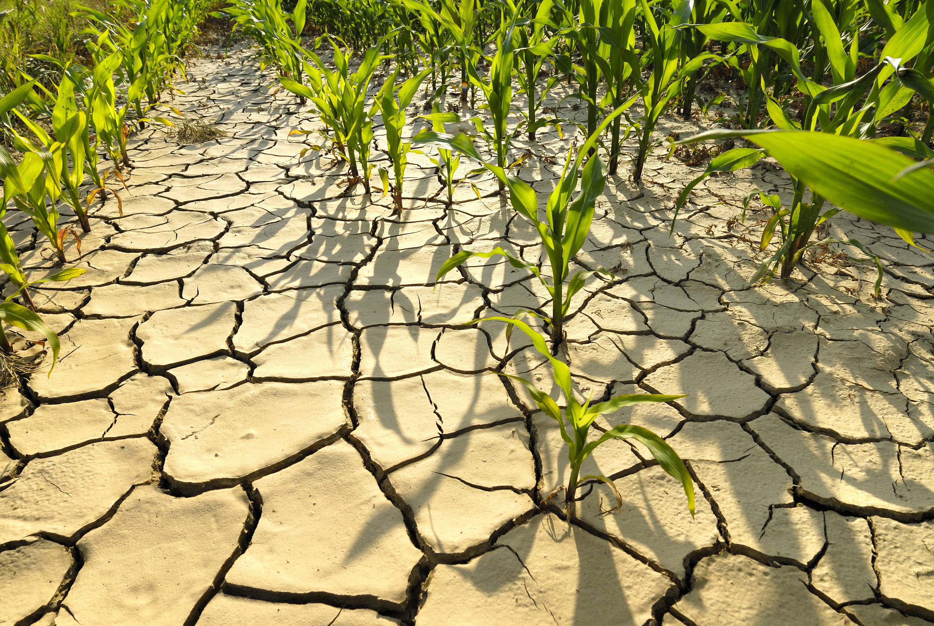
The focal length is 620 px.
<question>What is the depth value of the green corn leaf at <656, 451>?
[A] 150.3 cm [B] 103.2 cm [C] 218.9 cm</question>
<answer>[B] 103.2 cm</answer>
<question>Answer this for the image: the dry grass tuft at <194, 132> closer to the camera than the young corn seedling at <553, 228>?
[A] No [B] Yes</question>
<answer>[A] No</answer>
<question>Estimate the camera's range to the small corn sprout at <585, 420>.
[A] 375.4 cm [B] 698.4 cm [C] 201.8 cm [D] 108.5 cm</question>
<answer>[D] 108.5 cm</answer>
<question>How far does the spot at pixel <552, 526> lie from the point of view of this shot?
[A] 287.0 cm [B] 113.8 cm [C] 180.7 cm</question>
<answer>[B] 113.8 cm</answer>
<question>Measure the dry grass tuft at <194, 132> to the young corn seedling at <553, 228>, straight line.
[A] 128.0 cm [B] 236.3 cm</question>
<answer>[B] 236.3 cm</answer>
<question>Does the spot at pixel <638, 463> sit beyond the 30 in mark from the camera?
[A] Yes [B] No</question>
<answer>[A] Yes</answer>
